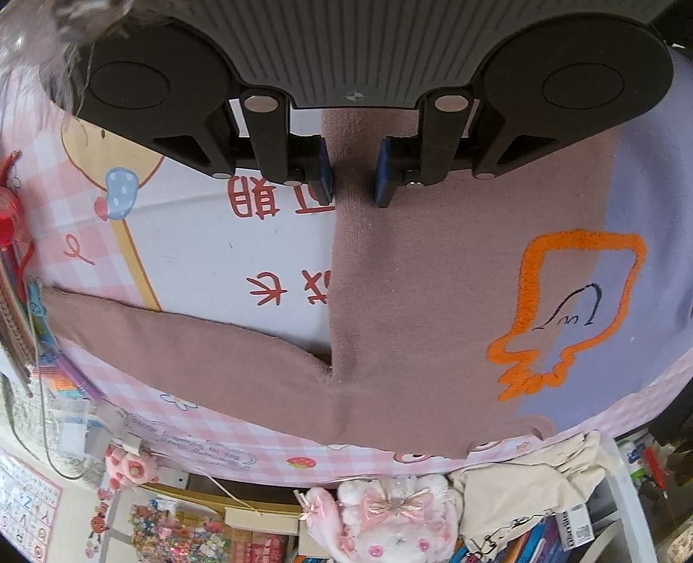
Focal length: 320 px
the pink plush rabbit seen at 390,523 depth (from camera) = 0.326 m
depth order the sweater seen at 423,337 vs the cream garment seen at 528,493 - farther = the cream garment
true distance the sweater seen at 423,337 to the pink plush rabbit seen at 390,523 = 0.309 m
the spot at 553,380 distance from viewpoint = 0.268 m
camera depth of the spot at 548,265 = 0.192 m
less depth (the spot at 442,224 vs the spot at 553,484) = the spot at 442,224
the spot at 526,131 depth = 0.061 m
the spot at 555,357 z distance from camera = 0.248 m
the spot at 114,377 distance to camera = 0.269 m
